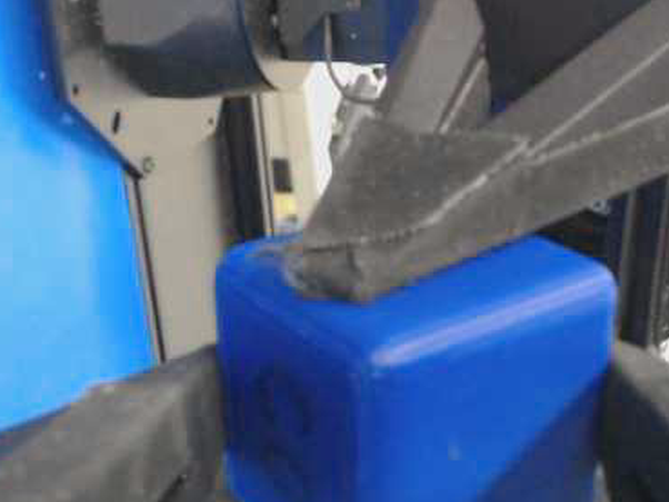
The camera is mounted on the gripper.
Report the point-to-point distance between point column 595, row 122 and point column 396, row 490. I need it in m.
Roughly 0.056 m
I'm trying to figure out if point column 51, row 352 or point column 595, row 122 is closer to the camera. Which?
Point column 595, row 122
Quick one: depth of point column 591, row 265 in m?
Roughly 0.139 m
Can you tell if point column 51, row 189 is closer to the camera than point column 396, row 490? Reply YES or NO.
NO
